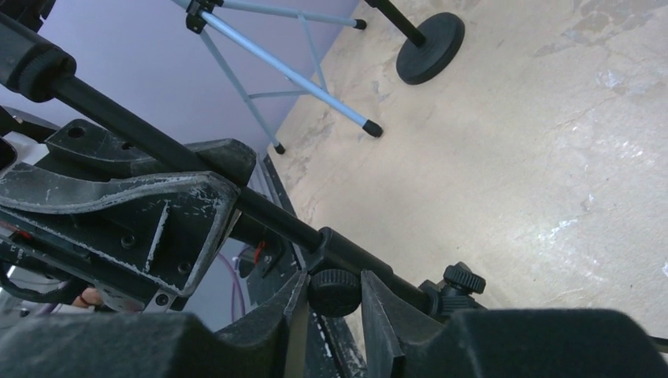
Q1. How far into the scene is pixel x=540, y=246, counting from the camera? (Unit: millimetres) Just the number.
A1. 279

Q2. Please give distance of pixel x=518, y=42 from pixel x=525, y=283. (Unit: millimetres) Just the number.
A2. 264

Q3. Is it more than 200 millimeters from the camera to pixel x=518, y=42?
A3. Yep

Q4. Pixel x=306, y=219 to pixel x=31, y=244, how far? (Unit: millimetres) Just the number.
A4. 429

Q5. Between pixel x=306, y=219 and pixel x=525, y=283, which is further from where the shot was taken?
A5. pixel x=306, y=219

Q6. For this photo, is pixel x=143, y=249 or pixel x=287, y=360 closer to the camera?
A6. pixel x=287, y=360

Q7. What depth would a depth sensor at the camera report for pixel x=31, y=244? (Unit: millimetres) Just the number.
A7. 164

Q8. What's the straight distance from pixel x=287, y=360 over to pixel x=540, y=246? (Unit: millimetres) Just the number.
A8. 272

